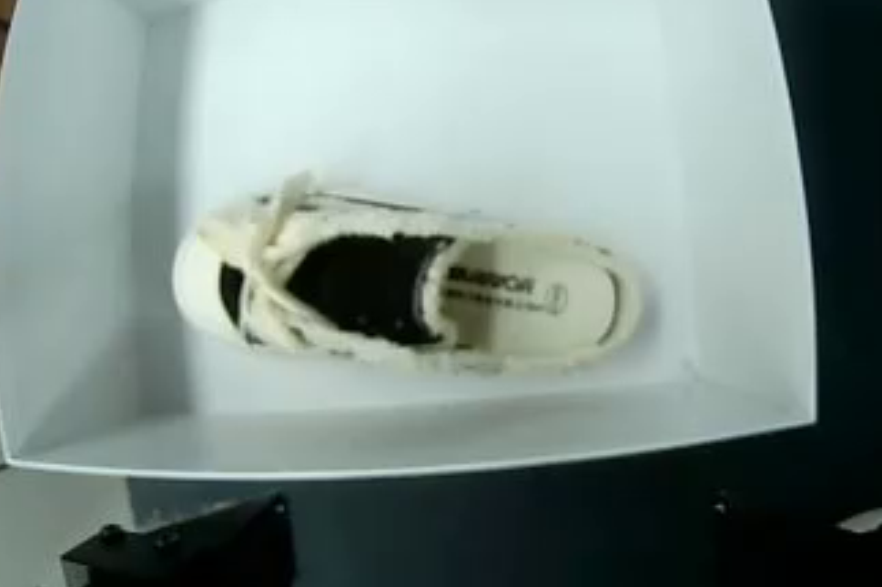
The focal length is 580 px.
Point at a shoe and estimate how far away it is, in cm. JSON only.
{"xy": [307, 268], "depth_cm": 28.5}
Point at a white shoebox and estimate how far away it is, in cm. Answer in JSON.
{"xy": [460, 15], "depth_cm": 34.0}
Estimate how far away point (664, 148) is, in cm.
34.3
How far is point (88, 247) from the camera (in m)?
0.289
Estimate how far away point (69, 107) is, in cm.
26.2
